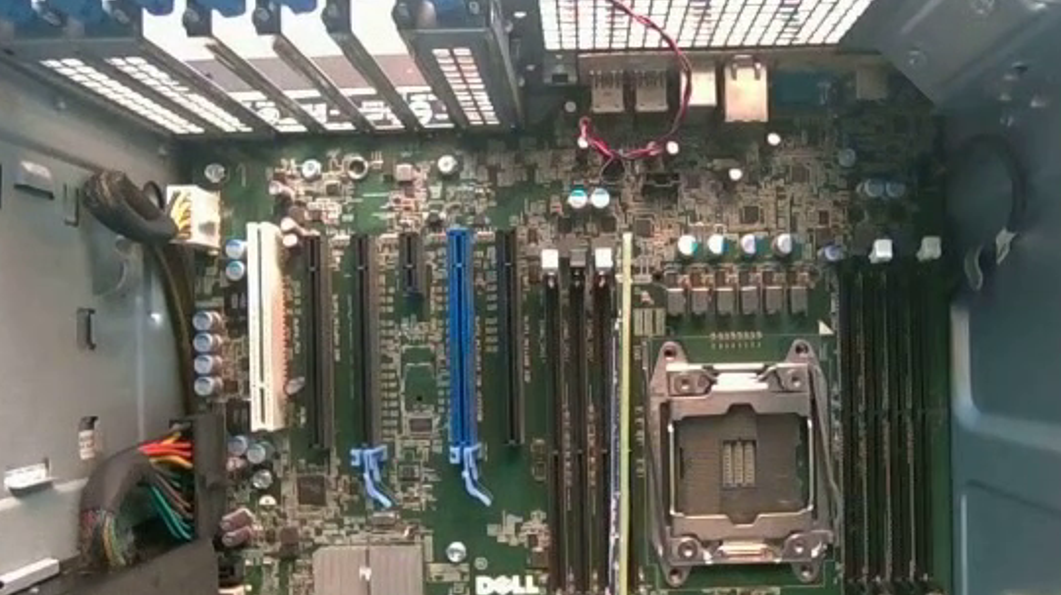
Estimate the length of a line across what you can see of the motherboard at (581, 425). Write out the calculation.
Actual size ≈ 30.4 cm
Opposite edges: (230, 445), (946, 406)
Apparent size = √((946 - 230)² + (445 - 406)²) = 717 px
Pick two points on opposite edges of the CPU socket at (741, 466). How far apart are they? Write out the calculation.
Actual size ≈ 8.3 cm
Opposite edges: (740, 365), (743, 563)
Apparent size = √((743 - 740)² + (563 - 365)²) = 198 px
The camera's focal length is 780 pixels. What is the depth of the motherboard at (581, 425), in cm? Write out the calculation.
Depth = focal length · actual size / apparent size = 780 · 30.4 / 717 = 33.1 cm
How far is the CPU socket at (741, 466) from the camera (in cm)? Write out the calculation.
Depth = focal length · actual size / apparent size = 780 · 8.3 / 198 = 32.7 cm
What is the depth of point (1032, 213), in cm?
27.0
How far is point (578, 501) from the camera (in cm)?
32.7
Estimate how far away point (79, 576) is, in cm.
24.5
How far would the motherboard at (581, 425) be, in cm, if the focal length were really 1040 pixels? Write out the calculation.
Depth = focal length · actual size / apparent size = 1040 · 30.4 / 717 = 44.1 cm
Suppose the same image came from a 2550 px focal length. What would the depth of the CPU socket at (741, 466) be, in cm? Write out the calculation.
Depth = focal length · actual size / apparent size = 2550 · 8.3 / 198 = 106.9 cm
